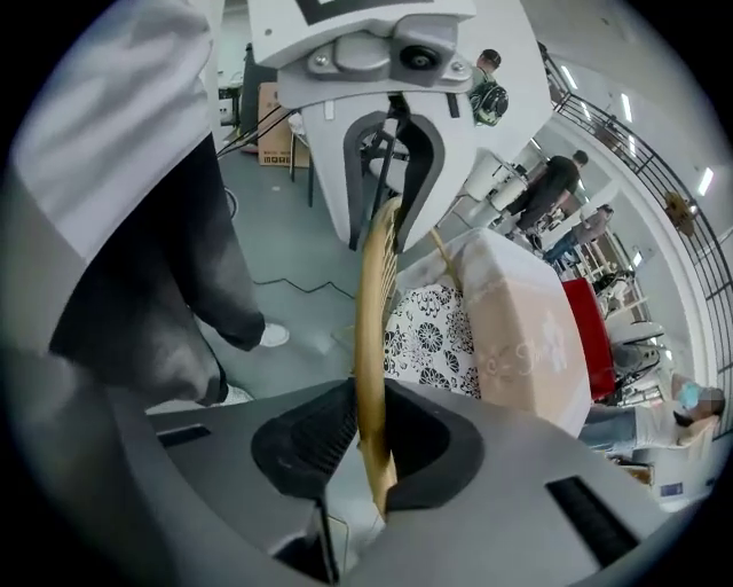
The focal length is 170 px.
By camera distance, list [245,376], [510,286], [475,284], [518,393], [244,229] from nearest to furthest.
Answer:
[518,393], [510,286], [475,284], [245,376], [244,229]

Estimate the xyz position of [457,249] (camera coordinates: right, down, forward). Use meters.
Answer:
(0.244, -0.125, 0.446)

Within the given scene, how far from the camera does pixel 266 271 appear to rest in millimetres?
822

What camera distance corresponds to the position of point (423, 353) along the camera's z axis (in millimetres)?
397

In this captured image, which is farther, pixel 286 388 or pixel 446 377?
pixel 286 388

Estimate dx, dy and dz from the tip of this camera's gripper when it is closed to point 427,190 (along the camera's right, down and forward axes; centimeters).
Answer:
(4.1, -11.4, -1.6)

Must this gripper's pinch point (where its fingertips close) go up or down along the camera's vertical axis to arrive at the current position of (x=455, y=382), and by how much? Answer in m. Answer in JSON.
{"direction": "down", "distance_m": 0.174}

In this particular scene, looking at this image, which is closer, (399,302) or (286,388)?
(399,302)

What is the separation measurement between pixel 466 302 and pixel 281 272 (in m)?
0.849

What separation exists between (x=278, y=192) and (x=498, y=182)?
9.999 ft

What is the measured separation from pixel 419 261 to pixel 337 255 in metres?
0.572

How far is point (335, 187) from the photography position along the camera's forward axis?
0.096 metres

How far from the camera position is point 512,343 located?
10.78 inches

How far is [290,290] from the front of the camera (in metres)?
0.826

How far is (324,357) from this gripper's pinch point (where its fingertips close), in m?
0.723

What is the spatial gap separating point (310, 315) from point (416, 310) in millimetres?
567

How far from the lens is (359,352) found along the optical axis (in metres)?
0.101

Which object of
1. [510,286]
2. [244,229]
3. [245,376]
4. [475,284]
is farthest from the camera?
[244,229]

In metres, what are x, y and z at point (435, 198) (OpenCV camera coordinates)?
(0.040, -0.058, 0.094)

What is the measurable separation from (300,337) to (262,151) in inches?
56.69

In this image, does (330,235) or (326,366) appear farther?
(330,235)

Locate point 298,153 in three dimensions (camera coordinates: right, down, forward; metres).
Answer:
(-0.540, -1.060, 1.033)

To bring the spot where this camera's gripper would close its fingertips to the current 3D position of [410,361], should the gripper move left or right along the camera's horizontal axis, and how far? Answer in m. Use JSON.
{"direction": "right", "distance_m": 0.097}

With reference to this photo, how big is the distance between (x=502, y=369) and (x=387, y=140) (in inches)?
37.02

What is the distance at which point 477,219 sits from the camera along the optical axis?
6.654ft

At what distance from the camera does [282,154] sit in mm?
1052

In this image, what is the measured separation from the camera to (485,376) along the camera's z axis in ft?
1.063
